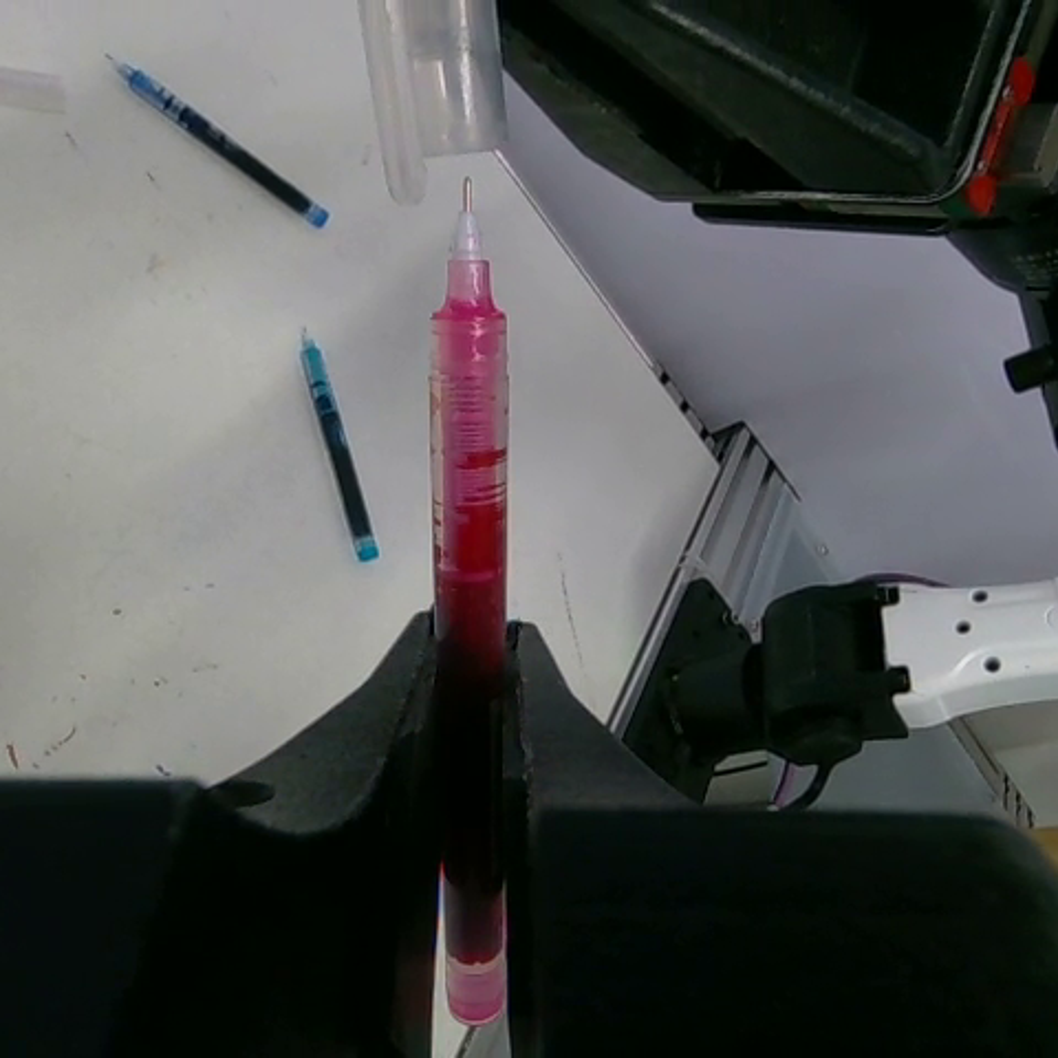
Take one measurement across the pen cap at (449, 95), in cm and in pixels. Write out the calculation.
Physical size: about 1.4 cm
Edges: (375, 102), (502, 91)
Apparent size = sqrt((502 - 375)^2 + (102 - 91)^2) = 127 px
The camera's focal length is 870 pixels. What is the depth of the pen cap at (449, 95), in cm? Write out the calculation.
Distance from the camera = focal length * physical size / apparent size = 870 * 1.4 / 127 = 9.6 cm
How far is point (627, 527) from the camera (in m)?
0.579
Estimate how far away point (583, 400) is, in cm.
59.1
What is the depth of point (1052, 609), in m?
0.396
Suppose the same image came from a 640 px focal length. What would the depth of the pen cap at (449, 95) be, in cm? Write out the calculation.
Distance from the camera = focal length * physical size / apparent size = 640 * 1.4 / 127 = 7.1 cm
